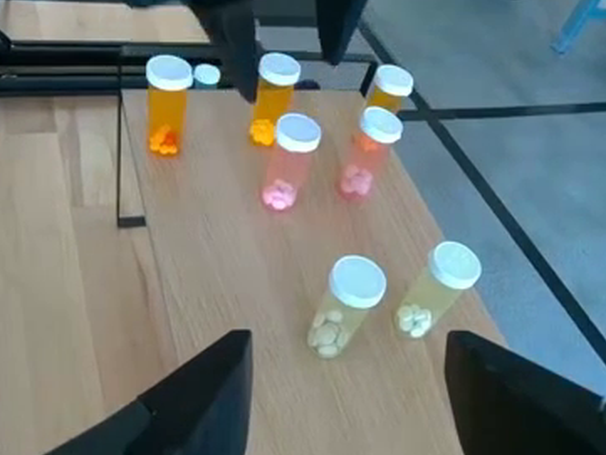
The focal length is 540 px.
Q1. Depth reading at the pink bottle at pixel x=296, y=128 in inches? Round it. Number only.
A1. 12

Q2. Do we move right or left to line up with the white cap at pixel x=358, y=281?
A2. right

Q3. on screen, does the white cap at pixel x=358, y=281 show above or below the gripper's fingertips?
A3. above

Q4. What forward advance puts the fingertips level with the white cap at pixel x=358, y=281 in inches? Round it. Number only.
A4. 6

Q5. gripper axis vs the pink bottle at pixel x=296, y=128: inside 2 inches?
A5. yes

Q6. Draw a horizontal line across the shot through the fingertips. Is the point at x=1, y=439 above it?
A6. no

